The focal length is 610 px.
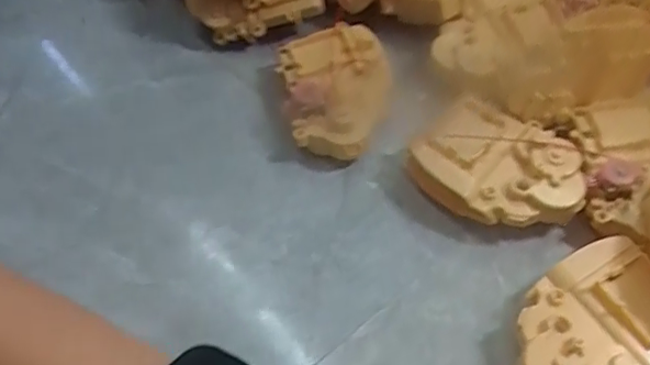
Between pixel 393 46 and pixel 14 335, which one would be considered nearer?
pixel 14 335

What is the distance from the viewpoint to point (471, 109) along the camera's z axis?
39.3 cm

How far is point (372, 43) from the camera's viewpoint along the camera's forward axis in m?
0.426

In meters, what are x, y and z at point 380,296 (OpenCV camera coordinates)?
(0.032, 0.066, 0.358)

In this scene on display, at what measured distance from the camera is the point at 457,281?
1.185 ft

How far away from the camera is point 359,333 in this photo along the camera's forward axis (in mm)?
348

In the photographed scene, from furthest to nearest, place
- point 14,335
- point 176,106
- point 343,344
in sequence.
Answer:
1. point 176,106
2. point 343,344
3. point 14,335

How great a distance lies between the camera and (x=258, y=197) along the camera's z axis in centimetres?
39.6

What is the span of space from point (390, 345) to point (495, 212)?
0.322 feet

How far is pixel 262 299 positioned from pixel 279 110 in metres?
0.127

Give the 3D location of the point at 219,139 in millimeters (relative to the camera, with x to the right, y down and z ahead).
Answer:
(-73, -30, 425)

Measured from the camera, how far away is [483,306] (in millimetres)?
351

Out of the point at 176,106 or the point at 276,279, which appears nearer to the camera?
the point at 276,279

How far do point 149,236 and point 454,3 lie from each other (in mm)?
264

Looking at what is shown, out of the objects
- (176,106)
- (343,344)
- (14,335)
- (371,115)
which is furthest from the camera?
(176,106)

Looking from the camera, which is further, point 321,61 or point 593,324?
point 321,61

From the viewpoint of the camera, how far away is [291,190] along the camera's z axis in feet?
1.314

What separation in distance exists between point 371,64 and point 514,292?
6.99 inches

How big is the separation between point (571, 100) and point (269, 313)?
234 mm

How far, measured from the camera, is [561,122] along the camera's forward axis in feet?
1.300

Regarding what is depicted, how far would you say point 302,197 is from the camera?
39.7 centimetres

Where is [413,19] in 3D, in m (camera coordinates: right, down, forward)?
(0.067, -0.124, 0.468)

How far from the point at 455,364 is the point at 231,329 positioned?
0.126 metres
